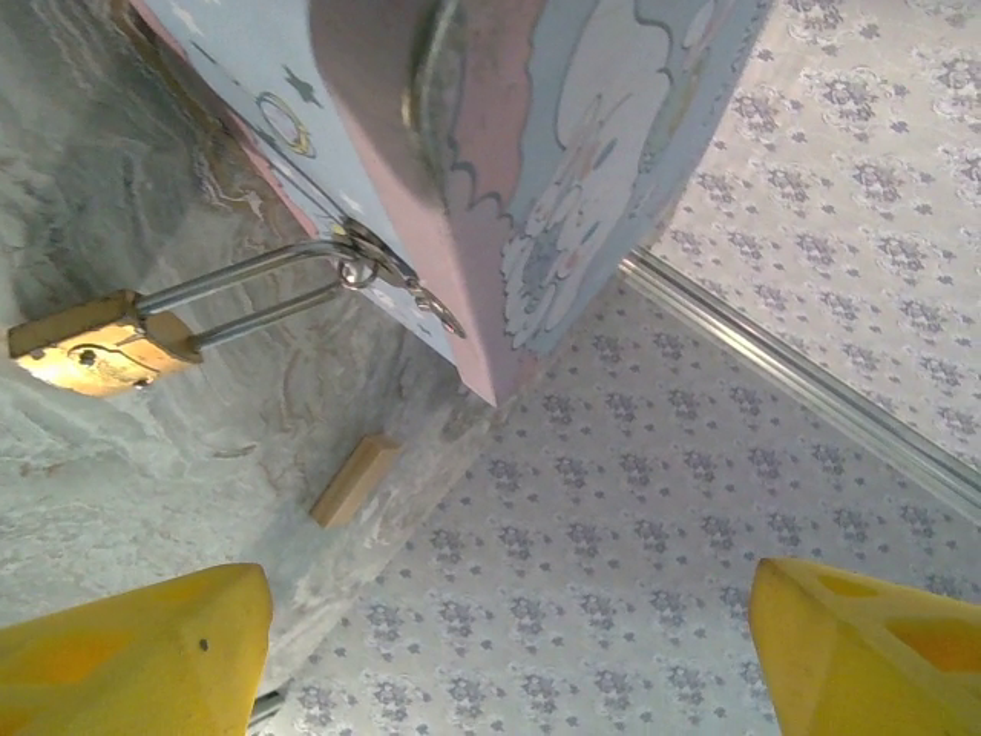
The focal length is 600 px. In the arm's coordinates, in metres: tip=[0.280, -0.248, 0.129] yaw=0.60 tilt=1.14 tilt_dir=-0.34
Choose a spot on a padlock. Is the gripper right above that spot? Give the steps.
Padlock: pixel (100, 345)
Going straight down, the gripper lands at: (35, 203)
Offset right in the image ≈ -0.015 m (measured in the arm's xy plane; from this camera angle, the point appears right of the landing spot)
Offset up in the image ≈ -0.020 m
Image right, in the arm's axes = (cos(yaw), sin(yaw)) = (cos(0.60), sin(0.60)) = (0.825, 0.565)
Image up, in the arm's axes = (-sin(yaw), cos(yaw)) = (-0.565, 0.825)
Move = offset right × image right + offset up × image up = -0.015 × (0.825, 0.565) + (-0.020) × (-0.565, 0.825) = (-0.001, -0.025) m
New position = tip + move = (0.280, -0.248) + (-0.001, -0.025) = (0.279, -0.273) m
Distance to move = √((-0.001)² + (-0.025)²) = 0.025 m
Lined up (within 0.02 m)? 0.025 ≥ 0.02, so no
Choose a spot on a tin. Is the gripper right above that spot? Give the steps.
Tin: pixel (613, 154)
Going straight down, the gripper lands at: (35, 203)
Offset right in the image ≈ 0.085 m
Offset up in the image ≈ -0.014 m (measured in the arm's xy plane; from this camera angle, the point appears above the landing spot)
Image right, in the arm's axes = (cos(yaw), sin(yaw)) = (cos(0.60), sin(0.60)) = (0.825, 0.565)
Image up, in the arm's axes = (-sin(yaw), cos(yaw)) = (-0.565, 0.825)
Move = offset right × image right + offset up × image up = 0.085 × (0.825, 0.565) + (-0.014) × (-0.565, 0.825) = (0.078, 0.036) m
New position = tip + move = (0.280, -0.248) + (0.078, 0.036) = (0.358, -0.212) m
Distance to move = √(0.078² + 0.036²) = 0.086 m
Lined up (within 0.02 m)? 0.086 ≥ 0.02, so no
